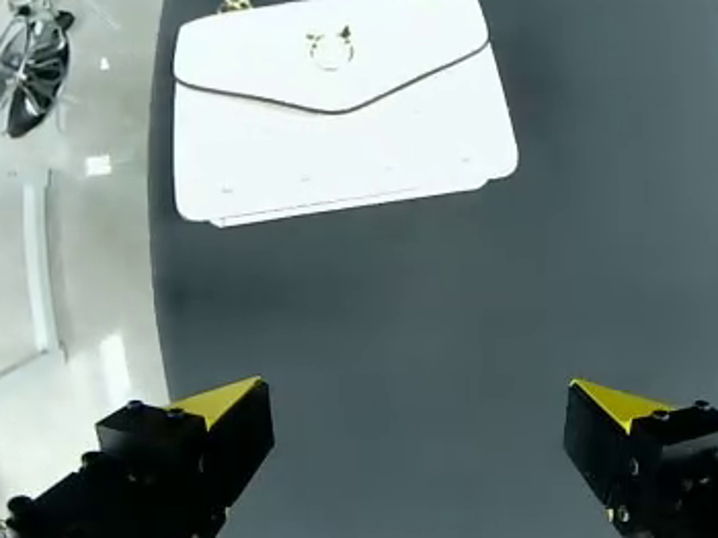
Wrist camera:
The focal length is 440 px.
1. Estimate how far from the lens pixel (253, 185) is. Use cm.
23.5 cm.
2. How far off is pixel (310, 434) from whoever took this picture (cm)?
32.2 cm.
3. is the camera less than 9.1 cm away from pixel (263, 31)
No.
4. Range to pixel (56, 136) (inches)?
41.1 in.
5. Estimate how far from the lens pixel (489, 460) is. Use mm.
330 mm.
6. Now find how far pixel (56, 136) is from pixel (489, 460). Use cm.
137.4 cm.
